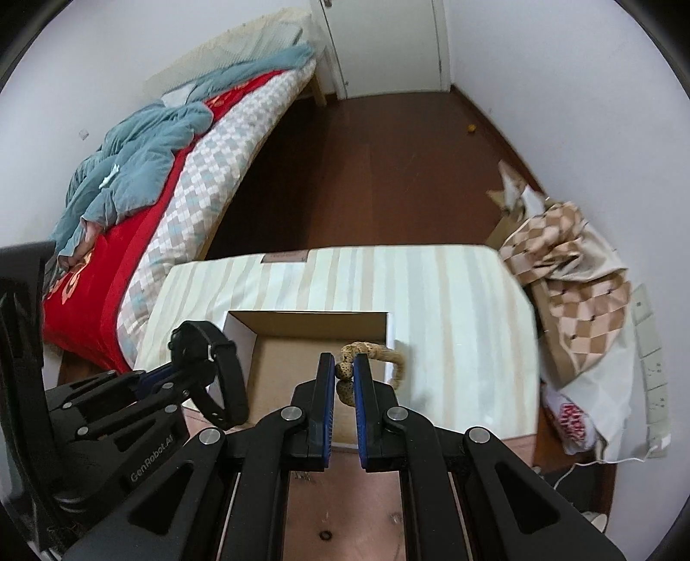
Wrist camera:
From the viewpoint of this photo, point 264,93 is 86.9 centimeters away.
The z-distance from the camera to point 541,164 is 76.3 centimeters.
Along the camera's viewing axis, point 298,488 is 22.4 centimeters out.
The distance of point 541,164 from point 208,144 is about 122.3 centimeters.
As for point 347,72 and point 208,144, the farther away is point 347,72.
